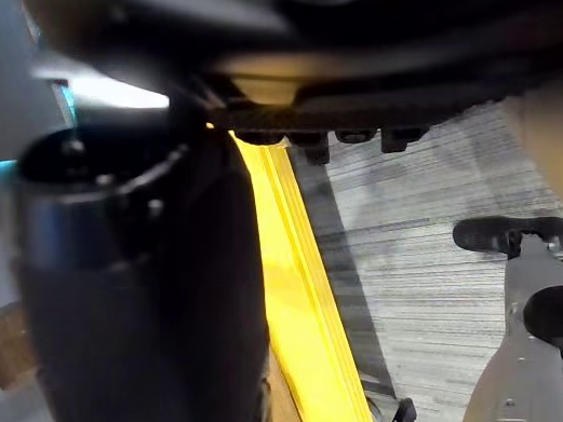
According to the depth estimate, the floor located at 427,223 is 68.6cm from the camera.
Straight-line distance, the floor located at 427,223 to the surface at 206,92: 70.9cm.
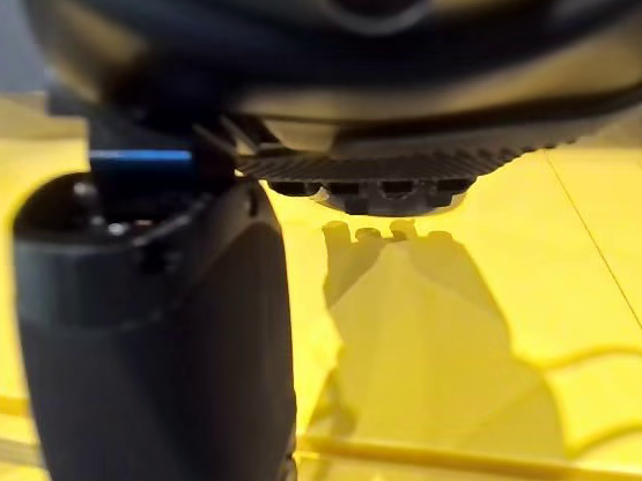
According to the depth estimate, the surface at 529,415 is 13.5cm from the camera.
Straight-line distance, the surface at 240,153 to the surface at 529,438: 14.7cm.
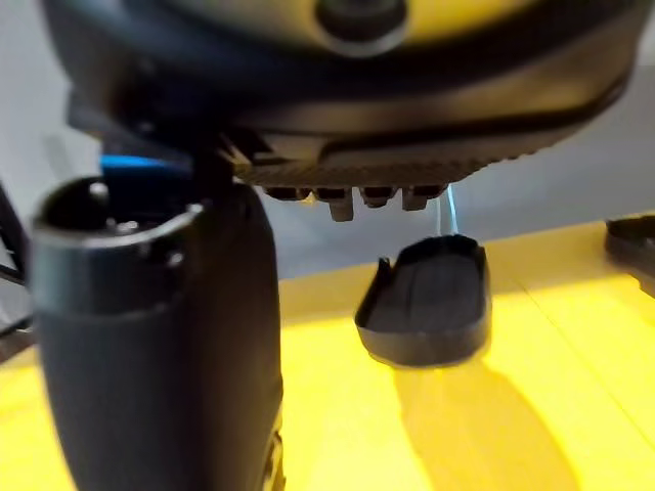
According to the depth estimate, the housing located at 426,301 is 39.1cm from the camera.
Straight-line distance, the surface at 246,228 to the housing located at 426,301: 35.8cm.
